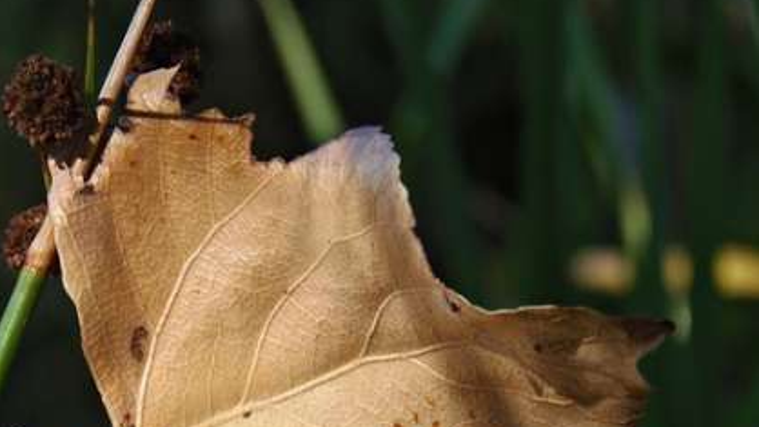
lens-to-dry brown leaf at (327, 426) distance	24.9 centimeters
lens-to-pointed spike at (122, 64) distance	23.0 centimeters
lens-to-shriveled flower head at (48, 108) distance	23.4 centimeters
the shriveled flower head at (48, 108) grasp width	1.0 centimeters
